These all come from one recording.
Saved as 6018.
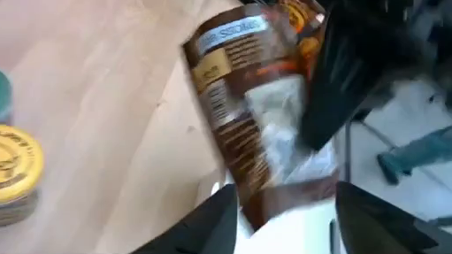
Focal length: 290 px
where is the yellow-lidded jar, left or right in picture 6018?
left
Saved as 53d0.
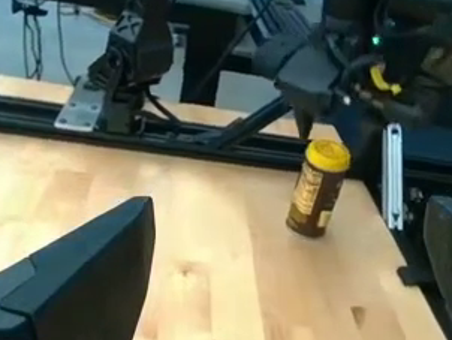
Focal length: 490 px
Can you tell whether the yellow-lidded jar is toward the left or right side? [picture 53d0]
right
